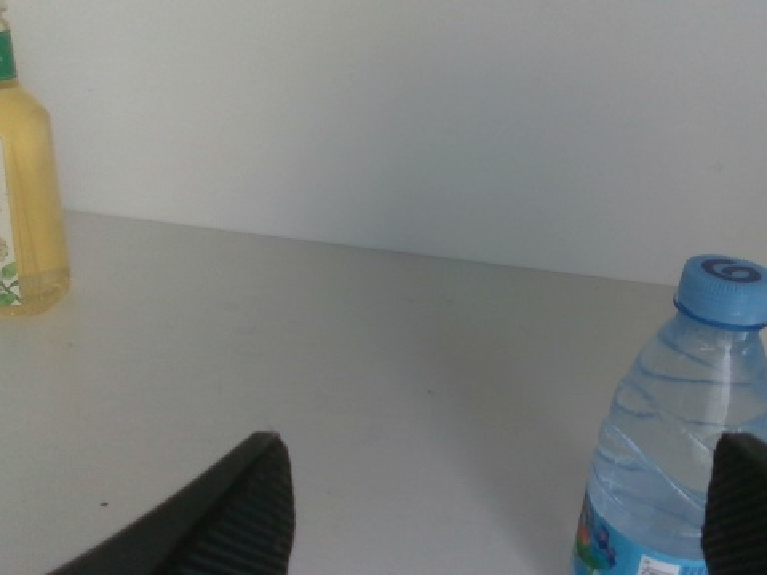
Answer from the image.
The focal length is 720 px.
How much space is there between your fingertips and the blue cap? In centimetres, please. Round it.
Answer:
14
Is the pale-yellow tea bottle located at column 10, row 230 left or right of the robot hand?
Answer:
left
Estimate how much forward motion is left before the fingertips come level with the pale-yellow tea bottle. In centimetres, please. Round it.
Answer:
34
